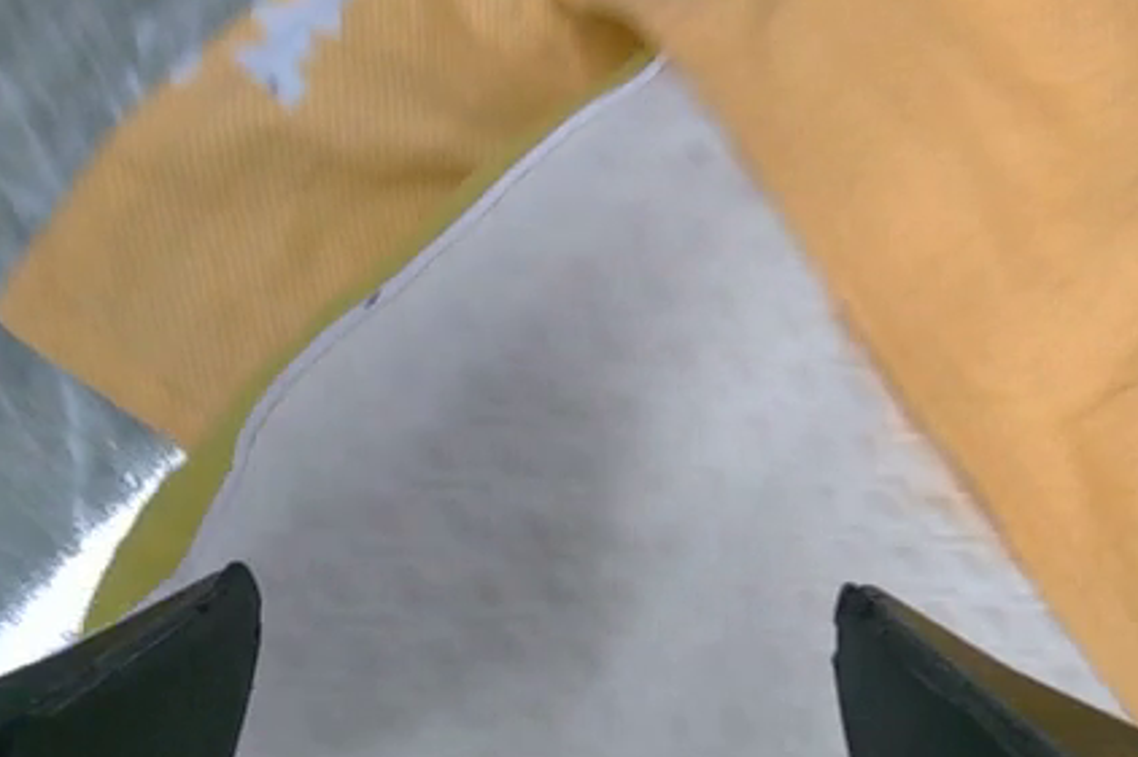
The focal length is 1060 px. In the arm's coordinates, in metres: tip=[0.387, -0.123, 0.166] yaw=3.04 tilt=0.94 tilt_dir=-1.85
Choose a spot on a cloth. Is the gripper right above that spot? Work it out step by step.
Cloth: at (1085, 101)
Going straight down, the gripper lands at: (475, 576)
Gap right in the image: about 0.143 m
Gap up in the image: about 0.114 m
Image right, in the arm's axes = (cos(yaw), sin(yaw)) = (cos(3.04), sin(3.04)) = (-0.995, 0.101)
Image up, in the arm's axes = (-sin(yaw), cos(yaw)) = (-0.101, -0.995)
Move = gap right * image right + gap up * image up = 0.143 * (-0.995, 0.101) + 0.114 * (-0.101, -0.995) = (-0.154, -0.099) m
New position = tip + move = (0.387, -0.123) + (-0.154, -0.099) = (0.233, -0.222) m
Length of the move = sqrt((-0.154)^2 + (-0.099)^2) = 0.183 m
Lined up (within 0.02 m)? 0.183 >= 0.02, so no
